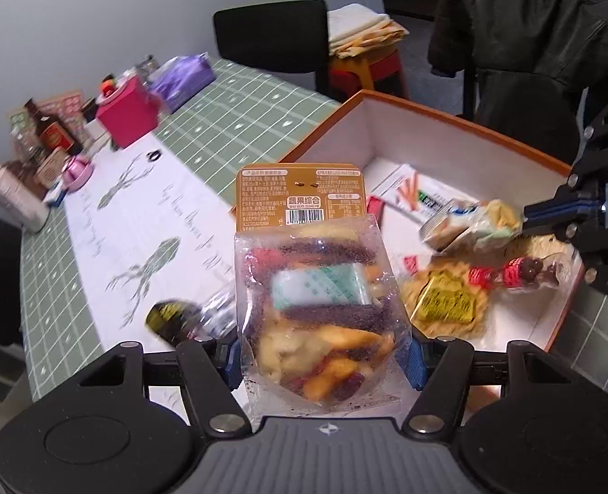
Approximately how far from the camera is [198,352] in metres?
0.097

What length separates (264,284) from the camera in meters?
0.129

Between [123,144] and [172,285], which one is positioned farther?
[123,144]

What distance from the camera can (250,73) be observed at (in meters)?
0.707

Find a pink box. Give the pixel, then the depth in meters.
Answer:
[126,115], 0.669 meters

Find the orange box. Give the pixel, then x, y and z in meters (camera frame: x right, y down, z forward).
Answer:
[462, 125], at (0.155, -0.121, 0.295)

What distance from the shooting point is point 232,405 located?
0.068 metres

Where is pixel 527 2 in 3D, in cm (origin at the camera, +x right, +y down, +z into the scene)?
(42.9, -48.5, 42.6)

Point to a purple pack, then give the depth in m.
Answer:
[180,78], 0.700 m

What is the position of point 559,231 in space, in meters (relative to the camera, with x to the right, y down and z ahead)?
(0.129, -0.008, 0.137)

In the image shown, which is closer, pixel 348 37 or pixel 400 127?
pixel 400 127

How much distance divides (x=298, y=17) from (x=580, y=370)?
79.2cm

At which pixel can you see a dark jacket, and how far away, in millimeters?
(535, 31), 434 millimeters

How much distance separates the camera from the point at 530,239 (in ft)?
0.910

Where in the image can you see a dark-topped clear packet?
(175, 320)

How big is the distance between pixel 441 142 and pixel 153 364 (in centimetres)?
34.8

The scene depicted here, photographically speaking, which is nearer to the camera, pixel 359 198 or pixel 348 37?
pixel 359 198

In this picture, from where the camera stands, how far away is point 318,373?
4.42 inches

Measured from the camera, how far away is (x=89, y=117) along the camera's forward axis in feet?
2.642

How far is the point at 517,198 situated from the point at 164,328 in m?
0.421

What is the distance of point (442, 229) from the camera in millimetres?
298

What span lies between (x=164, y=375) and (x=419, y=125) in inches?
13.70
